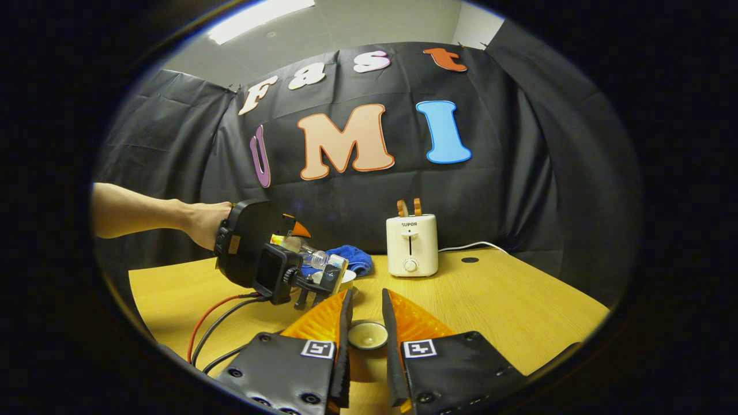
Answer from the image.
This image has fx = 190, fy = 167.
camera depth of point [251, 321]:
8.3 inches
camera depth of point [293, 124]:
28.7 inches
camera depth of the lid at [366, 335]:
3.7 inches
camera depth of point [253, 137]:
29.1 inches
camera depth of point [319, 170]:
27.3 inches
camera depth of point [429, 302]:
11.3 inches
